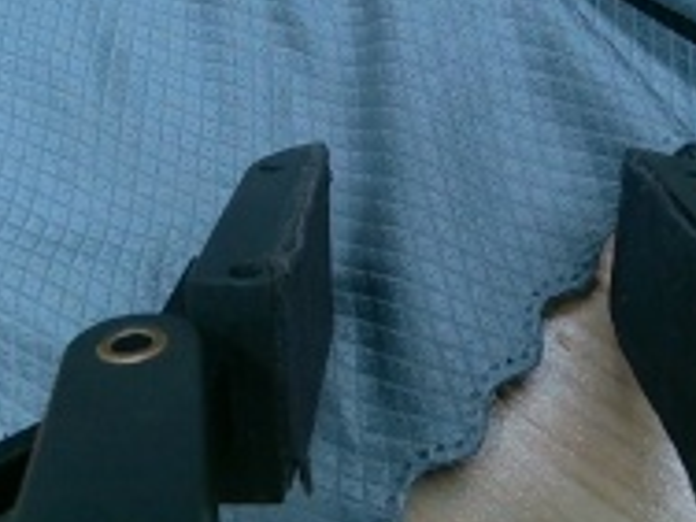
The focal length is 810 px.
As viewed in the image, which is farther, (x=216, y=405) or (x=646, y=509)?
(x=646, y=509)

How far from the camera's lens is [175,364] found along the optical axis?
0.07 metres

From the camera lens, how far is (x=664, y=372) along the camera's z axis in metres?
0.08

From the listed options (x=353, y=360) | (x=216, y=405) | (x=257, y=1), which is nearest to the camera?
(x=216, y=405)

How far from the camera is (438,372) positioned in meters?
0.09

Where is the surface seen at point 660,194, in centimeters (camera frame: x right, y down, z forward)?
(3.3, -0.7, 8.1)

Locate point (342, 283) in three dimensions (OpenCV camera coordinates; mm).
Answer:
(0, 3, 99)

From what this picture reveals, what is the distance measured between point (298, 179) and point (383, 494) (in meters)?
0.04

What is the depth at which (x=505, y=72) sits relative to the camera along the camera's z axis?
111 mm

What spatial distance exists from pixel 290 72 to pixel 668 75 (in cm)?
5.4

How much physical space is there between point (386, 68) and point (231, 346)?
54mm

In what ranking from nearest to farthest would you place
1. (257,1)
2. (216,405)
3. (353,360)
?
1. (216,405)
2. (353,360)
3. (257,1)

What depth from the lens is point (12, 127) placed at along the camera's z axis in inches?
4.44

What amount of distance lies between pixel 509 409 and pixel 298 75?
0.176 feet

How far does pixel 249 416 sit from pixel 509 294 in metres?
0.04

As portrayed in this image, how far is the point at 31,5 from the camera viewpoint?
127 mm

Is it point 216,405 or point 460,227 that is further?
point 460,227

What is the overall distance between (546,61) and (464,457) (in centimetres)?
5.5

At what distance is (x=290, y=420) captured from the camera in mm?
72

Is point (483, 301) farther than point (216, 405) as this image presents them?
Yes

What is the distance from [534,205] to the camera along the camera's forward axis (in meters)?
0.10

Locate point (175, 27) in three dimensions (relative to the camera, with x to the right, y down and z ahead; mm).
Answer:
(-26, -35, 121)

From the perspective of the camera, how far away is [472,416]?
97mm
